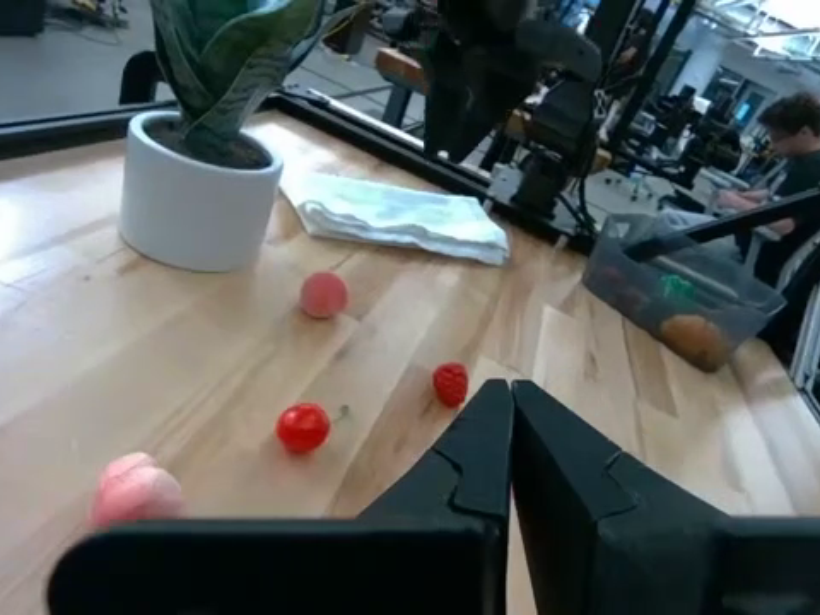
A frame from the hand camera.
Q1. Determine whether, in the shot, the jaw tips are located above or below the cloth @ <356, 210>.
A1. below

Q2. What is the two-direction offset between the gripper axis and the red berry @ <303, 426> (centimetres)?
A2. left: 9 centimetres / down: 9 centimetres

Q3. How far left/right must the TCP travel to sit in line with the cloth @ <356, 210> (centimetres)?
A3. left: 12 centimetres

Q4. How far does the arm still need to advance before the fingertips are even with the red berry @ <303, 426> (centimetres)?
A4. 14 centimetres

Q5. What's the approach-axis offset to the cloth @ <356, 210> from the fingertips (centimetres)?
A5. 42 centimetres

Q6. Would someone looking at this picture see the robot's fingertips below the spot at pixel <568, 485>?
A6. no

